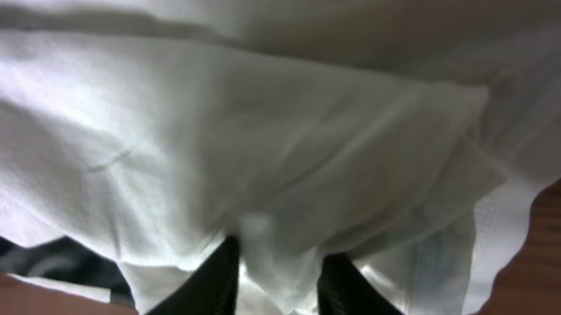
What's the range from the camera to the spot at pixel (72, 51)?
1. 71mm 2. 146mm 3. 35mm 4. 300mm
1
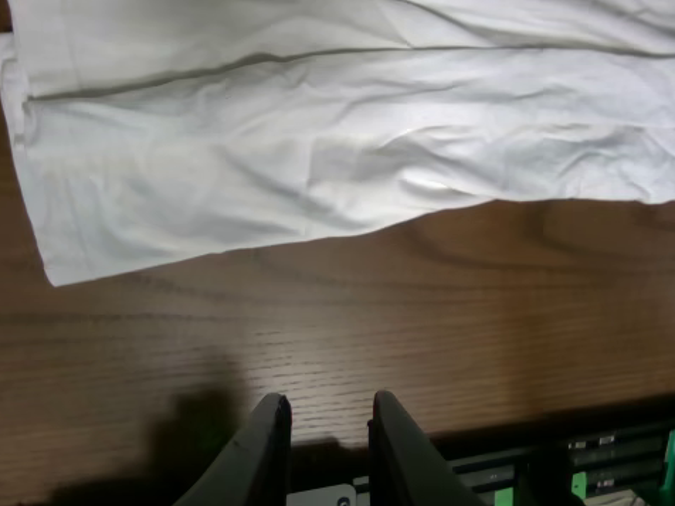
What's the range from the camera to the spot at pixel (73, 353)?
1. 279mm 2. 503mm 3. 155mm 4. 906mm
1
